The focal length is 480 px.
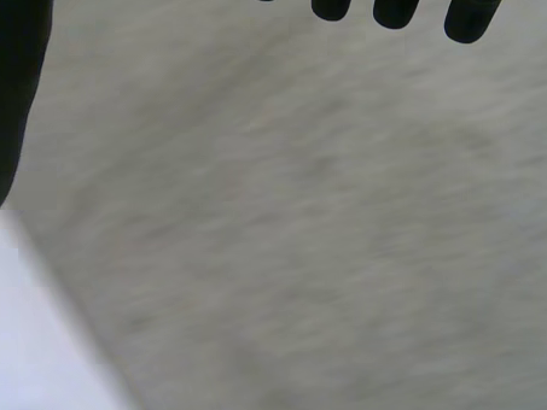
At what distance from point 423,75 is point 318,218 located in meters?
0.24

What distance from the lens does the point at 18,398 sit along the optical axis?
0.43 m

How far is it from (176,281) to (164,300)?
3.0cm

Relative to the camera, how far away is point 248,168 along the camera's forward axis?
647 mm

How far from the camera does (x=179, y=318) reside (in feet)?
2.04

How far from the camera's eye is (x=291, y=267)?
620 mm

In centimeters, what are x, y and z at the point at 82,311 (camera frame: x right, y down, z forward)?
(-25.9, 14.5, 63.5)

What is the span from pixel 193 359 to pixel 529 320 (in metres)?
0.41

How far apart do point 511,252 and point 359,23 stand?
363mm

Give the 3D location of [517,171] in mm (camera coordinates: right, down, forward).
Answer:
(307, -42, 615)

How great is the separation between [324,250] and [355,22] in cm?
32.3

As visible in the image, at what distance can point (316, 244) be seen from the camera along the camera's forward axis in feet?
2.04

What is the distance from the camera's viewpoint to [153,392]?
610mm

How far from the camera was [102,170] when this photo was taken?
666 mm

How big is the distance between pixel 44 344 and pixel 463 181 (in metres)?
0.54

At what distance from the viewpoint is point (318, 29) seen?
670 millimetres

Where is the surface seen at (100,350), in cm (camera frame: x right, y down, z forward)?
(-22.9, 19.3, 62.5)

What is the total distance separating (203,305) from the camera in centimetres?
62.3
